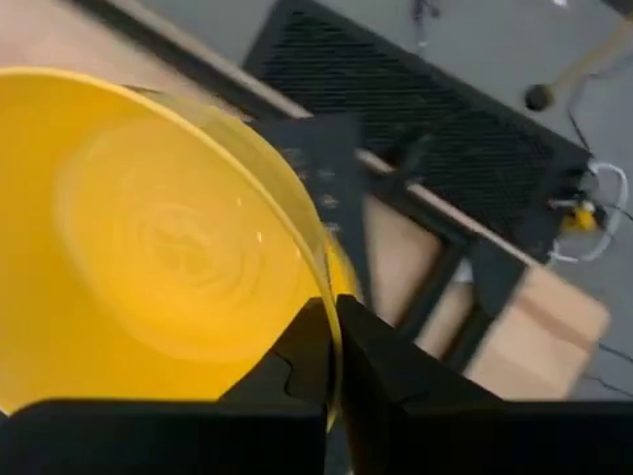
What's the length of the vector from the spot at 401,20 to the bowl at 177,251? 53.0 inches
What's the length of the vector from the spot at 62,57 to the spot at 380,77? 18.8 inches
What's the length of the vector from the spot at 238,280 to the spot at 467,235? 12.5 inches
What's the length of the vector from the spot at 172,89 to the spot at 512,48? 49.8 inches
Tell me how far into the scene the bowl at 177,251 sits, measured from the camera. 5.4 inches
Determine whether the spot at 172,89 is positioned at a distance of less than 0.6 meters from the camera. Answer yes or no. yes
